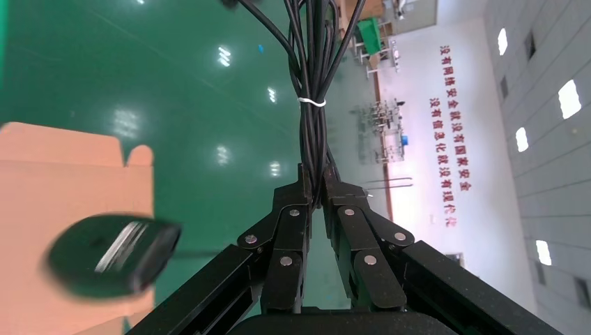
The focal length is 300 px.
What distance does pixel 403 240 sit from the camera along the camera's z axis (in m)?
0.10

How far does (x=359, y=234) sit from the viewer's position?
0.10 m

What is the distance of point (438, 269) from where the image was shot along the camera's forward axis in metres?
0.09

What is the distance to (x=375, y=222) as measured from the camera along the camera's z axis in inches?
4.35

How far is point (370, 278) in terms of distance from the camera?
0.267 feet

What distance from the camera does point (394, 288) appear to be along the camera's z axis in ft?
0.25

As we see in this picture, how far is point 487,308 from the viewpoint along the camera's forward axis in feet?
0.23
